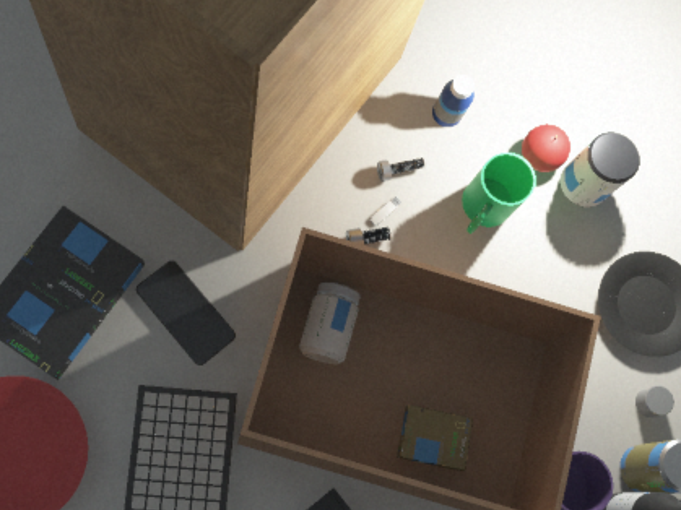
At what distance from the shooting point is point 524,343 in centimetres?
127.5

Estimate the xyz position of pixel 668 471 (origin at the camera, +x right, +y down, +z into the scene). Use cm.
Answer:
(40.4, 26.8, 113.1)

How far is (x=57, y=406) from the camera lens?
1158 millimetres

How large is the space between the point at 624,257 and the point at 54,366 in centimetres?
80.3

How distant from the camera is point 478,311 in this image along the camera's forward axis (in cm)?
121.8

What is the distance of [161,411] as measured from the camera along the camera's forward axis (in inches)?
46.12

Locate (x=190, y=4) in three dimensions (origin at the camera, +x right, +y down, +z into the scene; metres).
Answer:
(-0.121, -0.203, 0.740)

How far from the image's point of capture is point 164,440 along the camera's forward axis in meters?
1.16

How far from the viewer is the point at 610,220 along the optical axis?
134.5 centimetres

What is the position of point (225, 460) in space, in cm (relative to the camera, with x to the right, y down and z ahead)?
(-15.0, 26.8, 116.8)

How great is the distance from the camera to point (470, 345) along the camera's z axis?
4.148 feet

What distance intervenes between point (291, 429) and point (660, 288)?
1.860 feet

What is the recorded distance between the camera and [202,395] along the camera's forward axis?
1187 mm

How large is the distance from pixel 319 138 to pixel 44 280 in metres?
0.41

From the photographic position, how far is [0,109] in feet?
4.17
